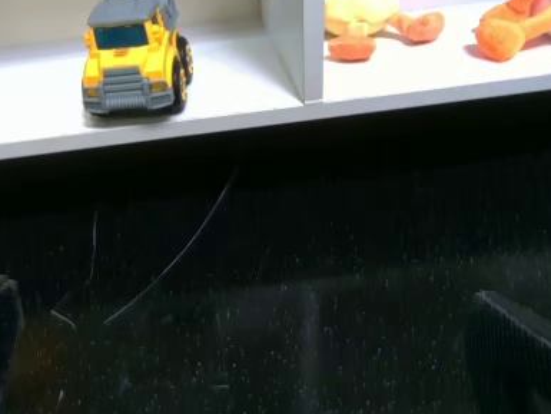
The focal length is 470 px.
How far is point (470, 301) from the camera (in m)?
0.268
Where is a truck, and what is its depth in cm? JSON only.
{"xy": [136, 52], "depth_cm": 28.9}
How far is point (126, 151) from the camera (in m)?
0.430
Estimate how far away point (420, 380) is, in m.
0.232
